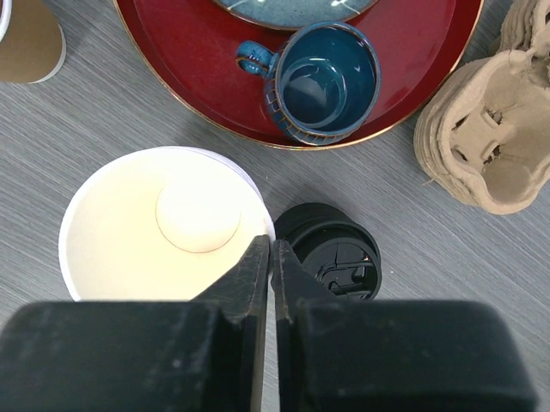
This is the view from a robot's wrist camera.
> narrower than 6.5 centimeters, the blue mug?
No
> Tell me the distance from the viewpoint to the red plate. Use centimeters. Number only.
27.5
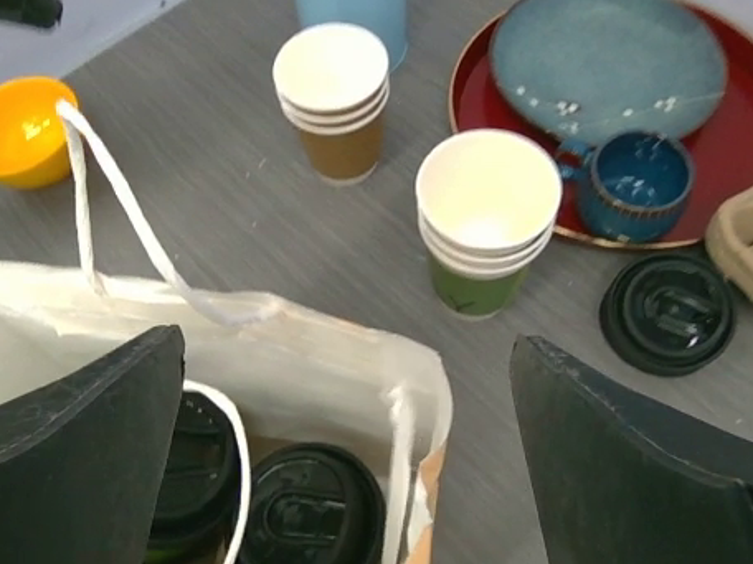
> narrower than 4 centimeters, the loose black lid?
No
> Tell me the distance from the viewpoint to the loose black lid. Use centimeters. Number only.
45.7
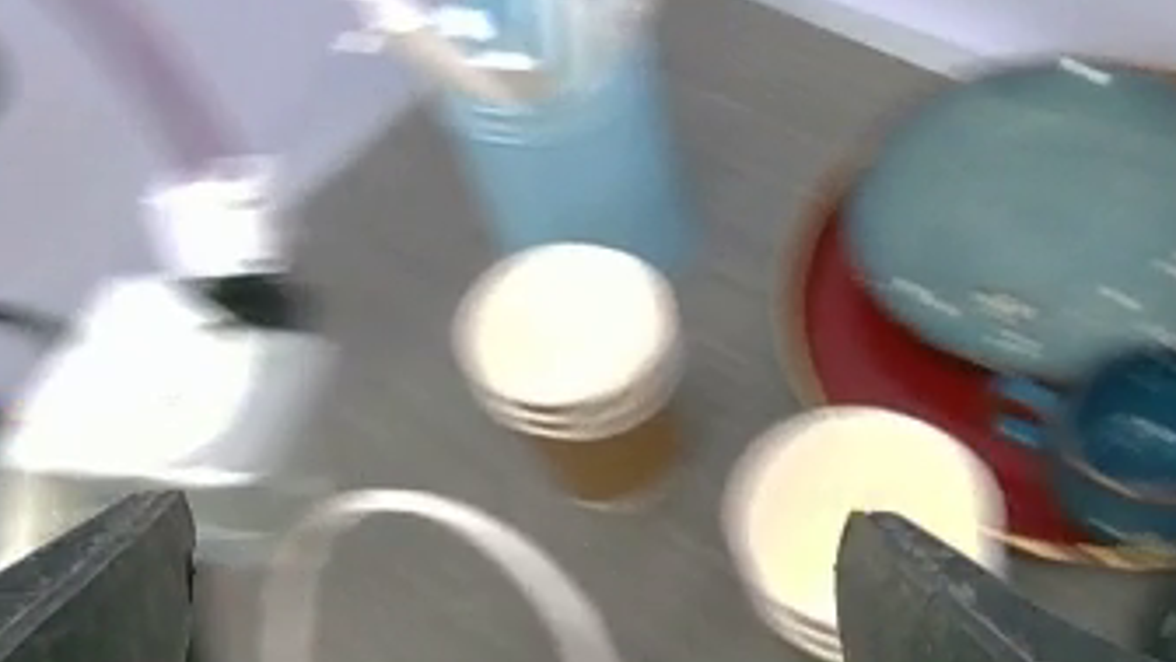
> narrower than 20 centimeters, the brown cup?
Yes
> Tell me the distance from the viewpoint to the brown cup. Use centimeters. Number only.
59.1
